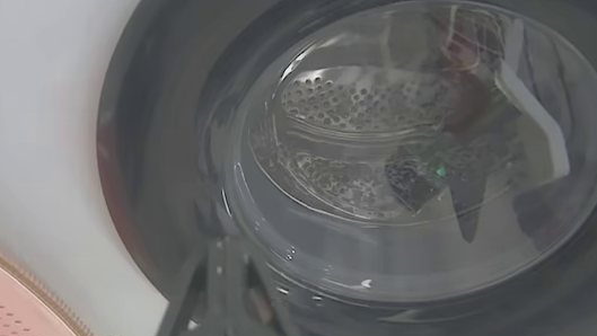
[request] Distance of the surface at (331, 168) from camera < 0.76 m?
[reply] yes
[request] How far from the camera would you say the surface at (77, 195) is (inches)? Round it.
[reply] Somewhere near 20 in.
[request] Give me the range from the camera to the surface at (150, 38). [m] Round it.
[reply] Close to 0.36 m.
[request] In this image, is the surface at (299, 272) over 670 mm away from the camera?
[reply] no
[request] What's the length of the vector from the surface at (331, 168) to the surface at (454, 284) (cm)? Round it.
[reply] About 15 cm.
